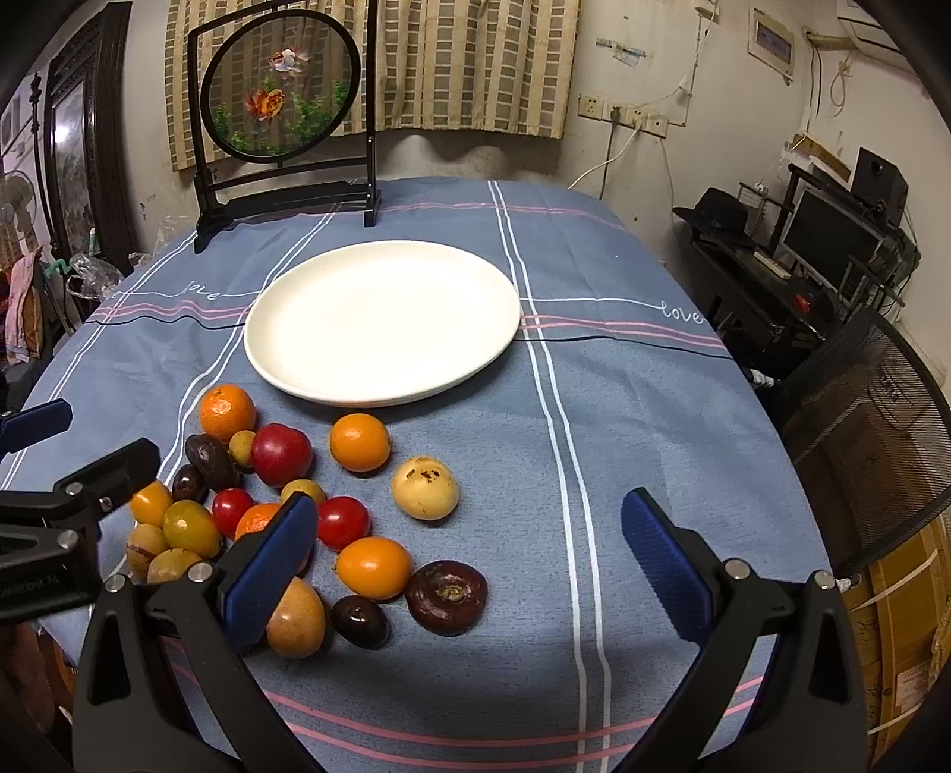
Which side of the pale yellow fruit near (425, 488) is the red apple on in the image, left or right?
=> Left.
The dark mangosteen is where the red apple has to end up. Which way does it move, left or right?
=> Right.
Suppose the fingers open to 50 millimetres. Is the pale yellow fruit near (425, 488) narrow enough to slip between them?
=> Yep.
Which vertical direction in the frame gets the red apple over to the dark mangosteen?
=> Down.
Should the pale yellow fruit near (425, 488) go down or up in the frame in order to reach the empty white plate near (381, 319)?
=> Up.
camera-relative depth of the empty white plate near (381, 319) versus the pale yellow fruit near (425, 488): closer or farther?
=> Farther.
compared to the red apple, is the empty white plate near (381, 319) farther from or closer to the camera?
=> Farther.
